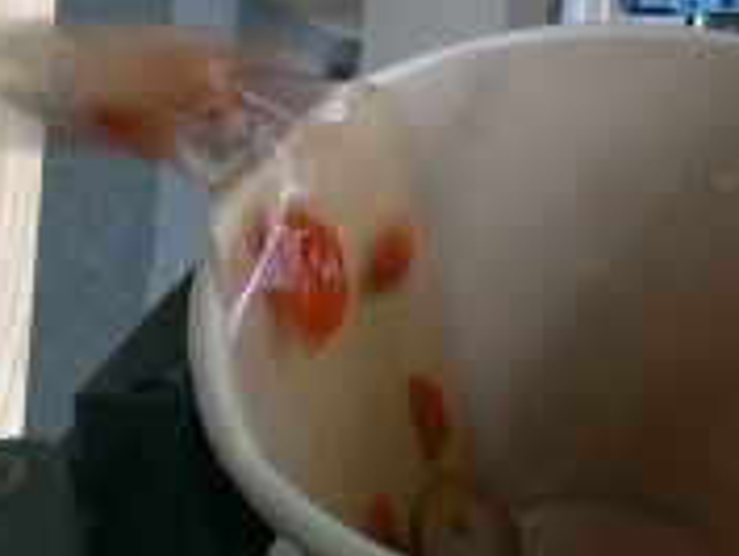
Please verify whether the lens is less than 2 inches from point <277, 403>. no
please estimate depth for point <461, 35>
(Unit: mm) approx. 1494 millimetres
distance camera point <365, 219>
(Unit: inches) approx. 3.9 inches
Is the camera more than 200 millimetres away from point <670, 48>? no
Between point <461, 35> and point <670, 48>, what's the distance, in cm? approx. 145.0 centimetres
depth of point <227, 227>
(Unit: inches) approx. 3.2 inches
